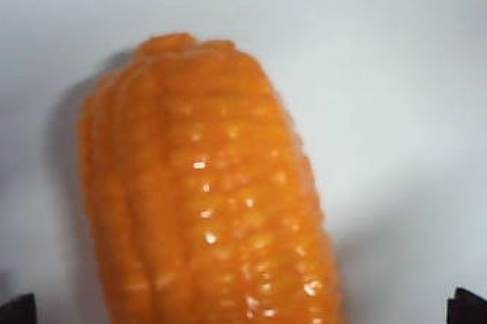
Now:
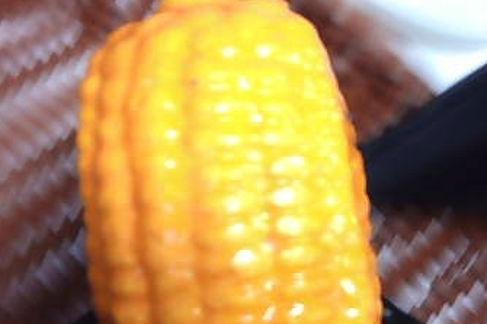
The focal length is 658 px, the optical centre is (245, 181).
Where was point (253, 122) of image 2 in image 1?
moved
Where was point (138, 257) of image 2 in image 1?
moved
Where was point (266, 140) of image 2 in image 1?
moved
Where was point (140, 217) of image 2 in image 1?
moved
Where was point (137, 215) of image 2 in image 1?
moved
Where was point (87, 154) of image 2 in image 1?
moved
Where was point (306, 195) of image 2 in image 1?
moved
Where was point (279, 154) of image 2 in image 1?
moved
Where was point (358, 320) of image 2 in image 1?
moved
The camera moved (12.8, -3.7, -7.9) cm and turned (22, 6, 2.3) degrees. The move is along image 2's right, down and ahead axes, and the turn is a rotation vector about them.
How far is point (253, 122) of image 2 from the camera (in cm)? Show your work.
Same point in image 1: it moved, so can't triangulate
Depth by eye ≈ 9.8 cm
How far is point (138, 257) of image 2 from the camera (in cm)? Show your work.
Same point in image 1: it moved, so can't triangulate
Depth by eye ≈ 9.8 cm
